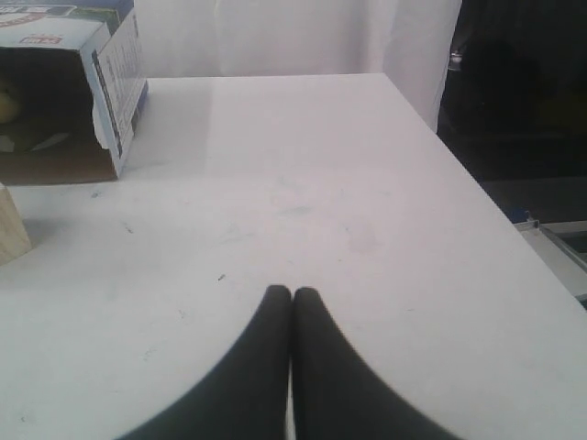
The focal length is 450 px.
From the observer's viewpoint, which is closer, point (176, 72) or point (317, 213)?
point (317, 213)

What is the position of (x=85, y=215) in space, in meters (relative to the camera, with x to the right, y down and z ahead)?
(-0.191, 0.013, 0.420)

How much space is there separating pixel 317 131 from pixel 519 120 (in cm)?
181.8

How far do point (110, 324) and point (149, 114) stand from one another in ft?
1.24

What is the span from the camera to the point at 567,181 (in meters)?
2.12

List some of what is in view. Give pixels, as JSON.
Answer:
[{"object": "cube", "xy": [11, 232]}, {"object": "ball", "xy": [7, 104]}]

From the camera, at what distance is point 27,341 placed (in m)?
0.30

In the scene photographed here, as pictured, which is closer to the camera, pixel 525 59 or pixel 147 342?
pixel 147 342

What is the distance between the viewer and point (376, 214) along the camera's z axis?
0.43 meters

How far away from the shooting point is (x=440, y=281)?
35.5cm

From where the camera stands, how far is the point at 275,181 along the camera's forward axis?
48.0cm

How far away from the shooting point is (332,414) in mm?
65

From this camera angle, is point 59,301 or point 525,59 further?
point 525,59

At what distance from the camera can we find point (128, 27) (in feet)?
1.83

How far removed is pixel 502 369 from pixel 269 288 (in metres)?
0.17

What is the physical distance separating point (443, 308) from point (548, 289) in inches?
3.54

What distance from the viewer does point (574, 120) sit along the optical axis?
6.878 ft

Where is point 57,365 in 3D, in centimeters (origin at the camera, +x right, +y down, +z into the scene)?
(-14.7, 10.3, 28.5)
